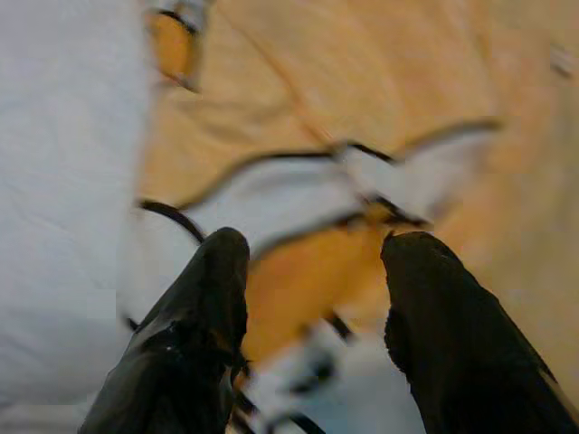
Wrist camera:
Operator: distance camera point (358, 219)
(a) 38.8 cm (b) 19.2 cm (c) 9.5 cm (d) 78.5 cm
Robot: b
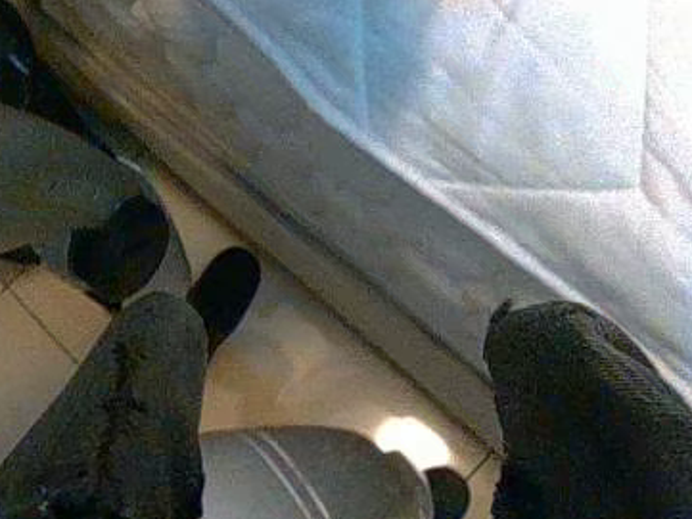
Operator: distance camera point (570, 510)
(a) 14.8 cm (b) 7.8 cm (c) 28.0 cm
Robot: b
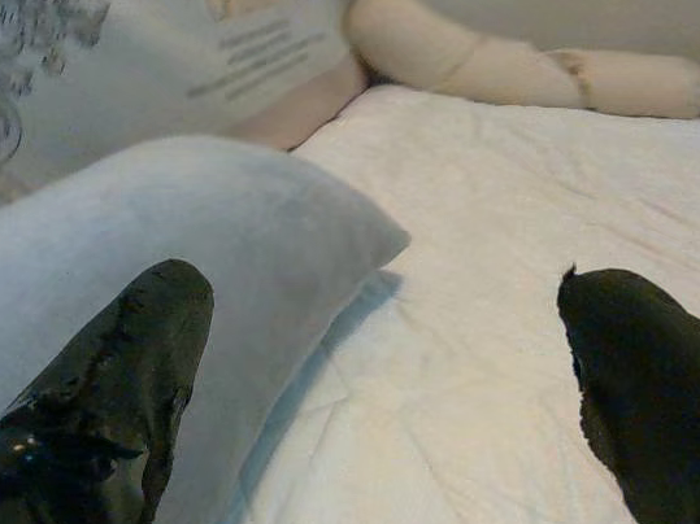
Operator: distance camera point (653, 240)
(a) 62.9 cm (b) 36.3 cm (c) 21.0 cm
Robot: a
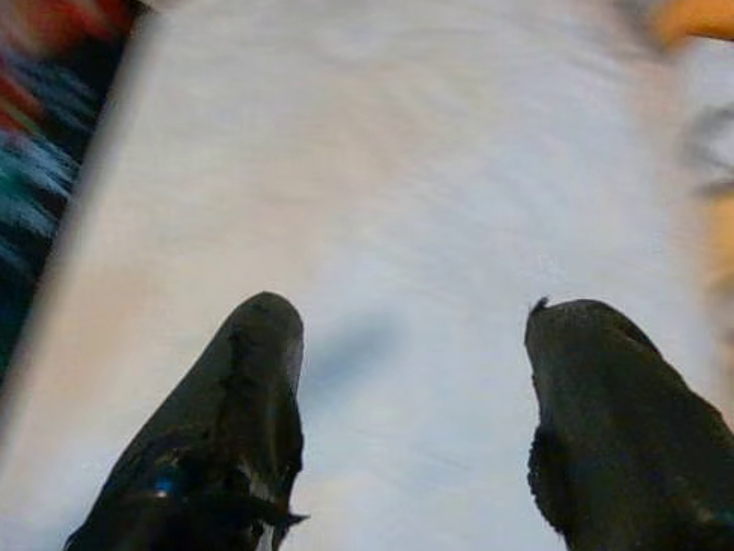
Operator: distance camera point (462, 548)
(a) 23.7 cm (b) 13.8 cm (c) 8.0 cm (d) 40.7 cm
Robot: a
